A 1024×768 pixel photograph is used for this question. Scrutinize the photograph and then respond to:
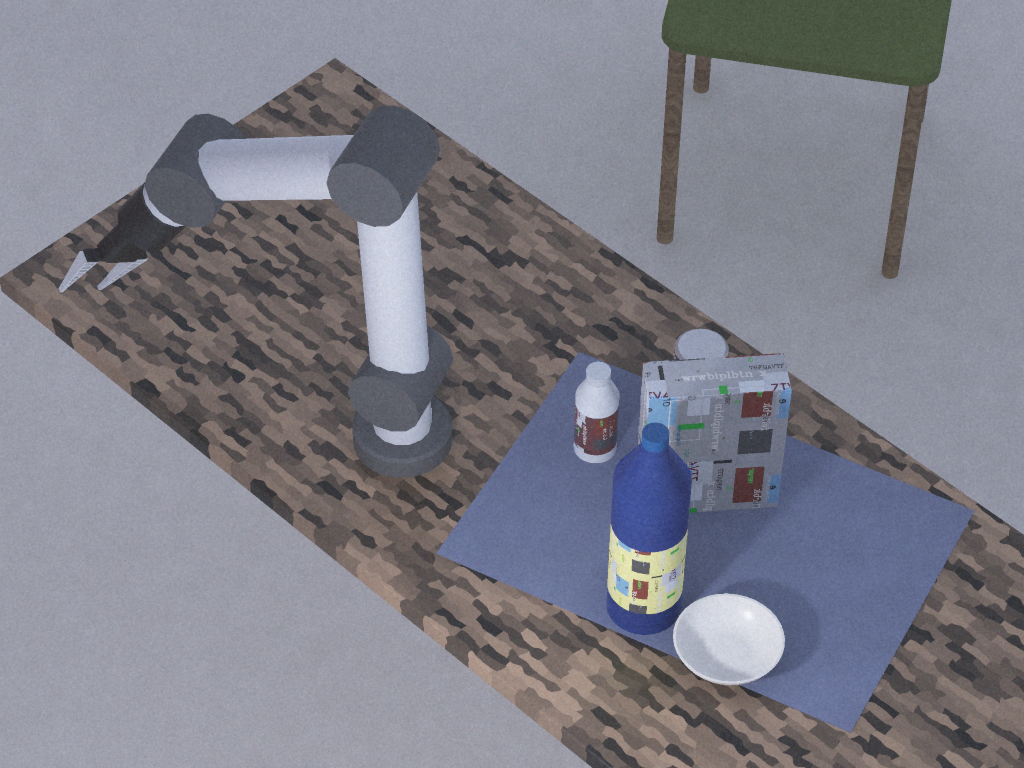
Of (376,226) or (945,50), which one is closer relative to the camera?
(376,226)

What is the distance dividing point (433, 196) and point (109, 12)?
62.51 inches

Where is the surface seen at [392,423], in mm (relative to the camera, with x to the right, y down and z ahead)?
(-143, 47, 3511)

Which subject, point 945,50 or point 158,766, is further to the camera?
point 945,50

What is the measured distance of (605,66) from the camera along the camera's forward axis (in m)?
5.21

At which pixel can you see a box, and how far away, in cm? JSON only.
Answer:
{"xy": [723, 425], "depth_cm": 342.5}

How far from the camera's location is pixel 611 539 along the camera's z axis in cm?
334.0

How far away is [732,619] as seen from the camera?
3.42m

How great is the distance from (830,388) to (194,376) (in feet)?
4.51

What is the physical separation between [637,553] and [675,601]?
0.12 m

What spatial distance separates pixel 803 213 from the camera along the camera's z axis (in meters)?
4.97

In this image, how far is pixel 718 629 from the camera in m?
3.42

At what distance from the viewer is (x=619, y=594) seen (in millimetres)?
3384

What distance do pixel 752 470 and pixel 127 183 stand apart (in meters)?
1.84

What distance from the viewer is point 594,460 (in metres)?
3.59

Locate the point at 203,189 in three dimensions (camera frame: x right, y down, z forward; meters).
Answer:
(-0.360, -0.227, 3.421)

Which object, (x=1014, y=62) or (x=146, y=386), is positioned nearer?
(x=146, y=386)

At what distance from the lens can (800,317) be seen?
15.793ft
